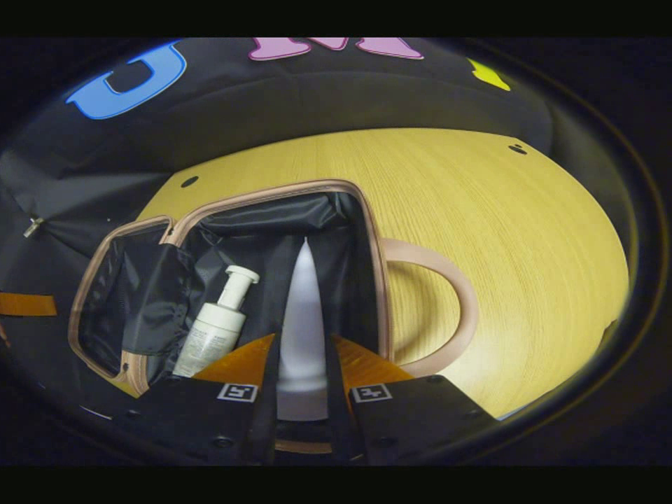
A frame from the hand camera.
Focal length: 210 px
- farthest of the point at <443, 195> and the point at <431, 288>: the point at <443, 195>
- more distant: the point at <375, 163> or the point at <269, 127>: the point at <269, 127>
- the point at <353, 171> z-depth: 33.8 cm
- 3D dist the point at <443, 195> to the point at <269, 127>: 46.6 cm
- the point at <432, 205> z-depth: 26.0 cm
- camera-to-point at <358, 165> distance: 35.0 cm
